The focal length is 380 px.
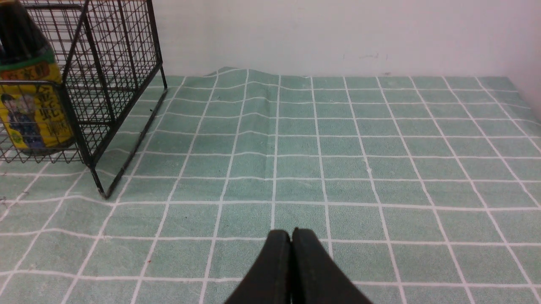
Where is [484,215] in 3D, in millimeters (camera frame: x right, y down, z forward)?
(182, 50, 340)

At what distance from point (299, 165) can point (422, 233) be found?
13.6 cm

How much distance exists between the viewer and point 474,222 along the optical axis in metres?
0.334

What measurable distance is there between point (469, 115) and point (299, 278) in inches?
17.94

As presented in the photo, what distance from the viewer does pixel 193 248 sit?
1.025 feet

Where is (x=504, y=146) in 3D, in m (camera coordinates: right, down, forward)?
(0.247, -0.013, 0.422)

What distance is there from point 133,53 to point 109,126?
0.425 ft

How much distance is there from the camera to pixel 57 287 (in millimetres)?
283

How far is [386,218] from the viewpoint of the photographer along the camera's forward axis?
1.106ft

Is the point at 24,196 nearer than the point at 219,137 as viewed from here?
Yes

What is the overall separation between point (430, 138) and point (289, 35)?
238 millimetres

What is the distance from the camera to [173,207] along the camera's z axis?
350mm

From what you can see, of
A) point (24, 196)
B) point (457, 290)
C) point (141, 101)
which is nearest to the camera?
point (457, 290)

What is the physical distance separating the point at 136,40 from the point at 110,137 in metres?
0.158

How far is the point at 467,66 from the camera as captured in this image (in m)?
0.552

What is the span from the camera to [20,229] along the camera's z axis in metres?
0.328

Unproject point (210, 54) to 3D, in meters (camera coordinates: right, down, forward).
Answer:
(-0.099, -0.152, 0.557)

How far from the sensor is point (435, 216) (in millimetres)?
339

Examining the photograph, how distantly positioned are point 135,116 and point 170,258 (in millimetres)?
238

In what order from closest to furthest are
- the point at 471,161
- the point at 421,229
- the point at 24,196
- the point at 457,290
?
the point at 457,290
the point at 421,229
the point at 24,196
the point at 471,161

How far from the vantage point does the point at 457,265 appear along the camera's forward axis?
0.298 m

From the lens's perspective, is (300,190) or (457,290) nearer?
(457,290)

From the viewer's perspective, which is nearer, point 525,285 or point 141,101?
point 525,285
